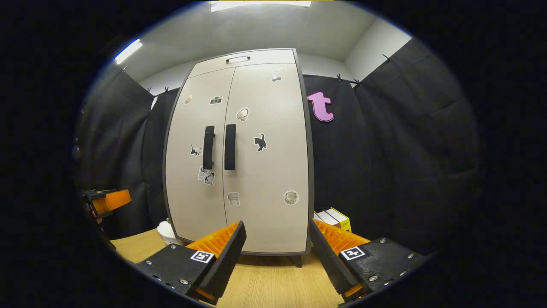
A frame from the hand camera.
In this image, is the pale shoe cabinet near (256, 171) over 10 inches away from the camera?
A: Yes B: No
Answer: A
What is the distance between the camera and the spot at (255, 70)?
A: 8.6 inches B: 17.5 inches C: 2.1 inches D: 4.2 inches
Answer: B
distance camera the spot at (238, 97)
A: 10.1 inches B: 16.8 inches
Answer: B
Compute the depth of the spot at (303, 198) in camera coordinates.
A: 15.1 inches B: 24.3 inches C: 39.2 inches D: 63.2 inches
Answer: A
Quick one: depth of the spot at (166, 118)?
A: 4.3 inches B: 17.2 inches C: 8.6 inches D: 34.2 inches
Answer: D
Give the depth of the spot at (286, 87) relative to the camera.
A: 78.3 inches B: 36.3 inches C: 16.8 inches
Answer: C
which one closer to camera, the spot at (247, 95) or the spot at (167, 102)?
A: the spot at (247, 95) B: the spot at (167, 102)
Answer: A
